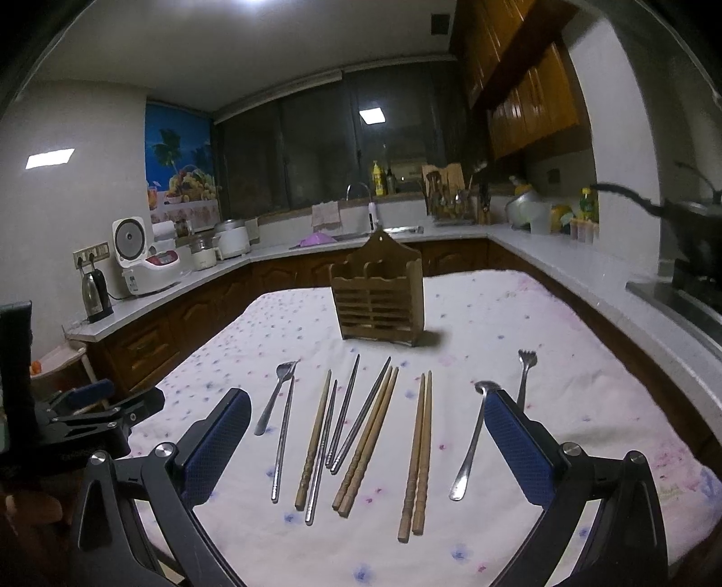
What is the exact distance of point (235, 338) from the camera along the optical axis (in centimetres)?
56.6

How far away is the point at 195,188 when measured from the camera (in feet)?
6.153

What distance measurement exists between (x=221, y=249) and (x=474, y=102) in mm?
2053

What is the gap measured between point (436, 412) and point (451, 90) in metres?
2.325

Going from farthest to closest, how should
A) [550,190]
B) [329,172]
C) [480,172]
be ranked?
[329,172] → [480,172] → [550,190]

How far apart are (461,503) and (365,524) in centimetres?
8.0

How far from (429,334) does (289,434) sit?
0.290 m

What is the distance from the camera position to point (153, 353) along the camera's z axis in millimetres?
904

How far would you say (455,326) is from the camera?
48.9cm

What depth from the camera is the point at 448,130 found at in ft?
5.673

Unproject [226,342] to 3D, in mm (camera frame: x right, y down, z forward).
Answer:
(-310, 71, 558)

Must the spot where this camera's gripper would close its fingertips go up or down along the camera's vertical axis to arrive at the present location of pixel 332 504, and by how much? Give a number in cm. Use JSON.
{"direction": "down", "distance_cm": 13.2}

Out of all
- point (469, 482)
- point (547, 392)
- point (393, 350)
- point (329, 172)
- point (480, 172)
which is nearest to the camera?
point (469, 482)

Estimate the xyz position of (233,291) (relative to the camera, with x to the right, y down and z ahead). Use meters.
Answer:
(-0.770, -0.104, 1.482)

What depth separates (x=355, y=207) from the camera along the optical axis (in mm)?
1919

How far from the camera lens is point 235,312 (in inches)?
58.89

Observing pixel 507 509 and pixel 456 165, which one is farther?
pixel 456 165

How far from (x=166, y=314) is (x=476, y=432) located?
125.3 centimetres

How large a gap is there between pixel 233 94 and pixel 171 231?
135.0cm

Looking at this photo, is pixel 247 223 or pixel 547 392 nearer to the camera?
pixel 547 392

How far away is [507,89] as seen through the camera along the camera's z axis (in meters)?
1.052

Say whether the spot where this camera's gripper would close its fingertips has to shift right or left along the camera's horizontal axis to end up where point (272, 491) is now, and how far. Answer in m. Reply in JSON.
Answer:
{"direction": "left", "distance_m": 0.090}

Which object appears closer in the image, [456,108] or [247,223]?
[456,108]

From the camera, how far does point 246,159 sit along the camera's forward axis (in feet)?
6.869

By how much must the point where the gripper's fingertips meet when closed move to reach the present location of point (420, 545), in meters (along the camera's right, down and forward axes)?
(0.040, 0.140, 0.021)

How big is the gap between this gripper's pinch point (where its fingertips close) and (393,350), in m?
0.319

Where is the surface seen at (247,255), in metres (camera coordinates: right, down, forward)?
(-0.822, -0.375, 1.784)
